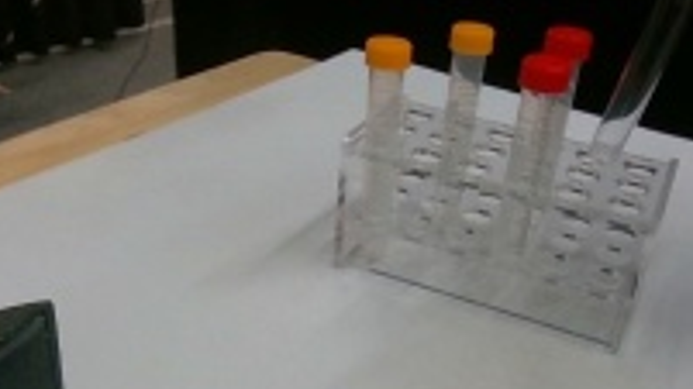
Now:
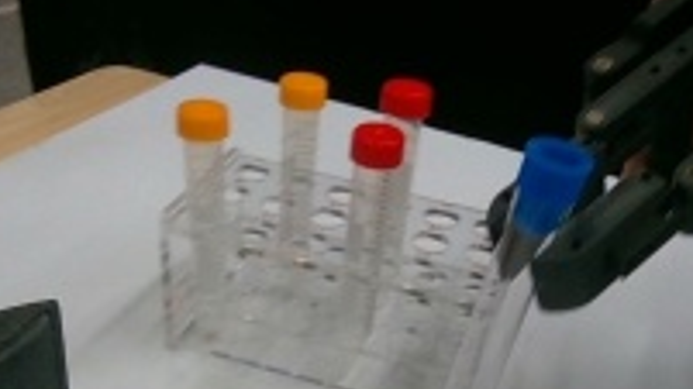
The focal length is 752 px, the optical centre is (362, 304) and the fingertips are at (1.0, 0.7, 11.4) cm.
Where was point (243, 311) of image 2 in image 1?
[405, 235]
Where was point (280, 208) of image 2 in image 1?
[444, 143]
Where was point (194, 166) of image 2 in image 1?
[376, 99]
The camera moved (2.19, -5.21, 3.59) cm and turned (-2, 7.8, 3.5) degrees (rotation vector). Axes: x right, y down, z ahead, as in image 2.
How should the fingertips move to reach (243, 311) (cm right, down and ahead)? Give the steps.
Same point in image 1: (405, 235)
Lens distortion: small
Corrected for the turn = (405, 235) rotated by (2, -7.8, -3.5) degrees = (297, 209)
Shift in y = 209 - 311 = -102 px
Pixels from centre = 209 - 304 = -95 px
Depth = (focal length · move down - pixels from centre · move ahead) / shift = (752 · (-5.21) - (-95) · 3.59) / (-102) = (-3917.92 - (-341.05)) / (-102) = -3576.87 / (-102) = 35.1 cm
Right of the camera = (x - centre x) · depth / focal length = (243 - 362) · 35.1 / 752 = -5.6 cm
Down from the camera = (y - centre y) · depth / focal length = (311 - 304) · 35.1 / 752 = 0.3 cm
Offset = (right, down, depth) - fingertips = (-5.6, 0.3, 35.1) - (1.0, 0.7, 11.4) = (-6.6, -0.4, 23.7) cm
If I closed now, would that point be between the fingertips? no
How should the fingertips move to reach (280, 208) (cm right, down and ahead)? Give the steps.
Same point in image 1: (444, 143)
Lens distortion: small
Corrected for the turn = (444, 143) rotated by (2, -7.8, -3.5) degrees = (331, 115)
Shift in y = 115 - 208 = -93 px
Pixels from centre = 115 - 304 = -189 px
Depth = (focal length · move down - pixels from centre · move ahead) / shift = (752 · (-5.21) - (-189) · 3.59) / (-93) = (-3917.92 - (-678.51)) / (-93) = -3239.41 / (-93) = 34.8 cm
Right of the camera = (x - centre x) · depth / focal length = (280 - 362) · 34.8 / 752 = -3.8 cm
Down from the camera = (y - centre y) · depth / focal length = (208 - 304) · 34.8 / 752 = -4.4 cm
Offset = (right, down, depth) - fingertips = (-3.8, -4.4, 34.8) - (1.0, 0.7, 11.4) = (-4.8, -5.1, 23.4) cm
If I closed now, would that point be between the fingertips? no
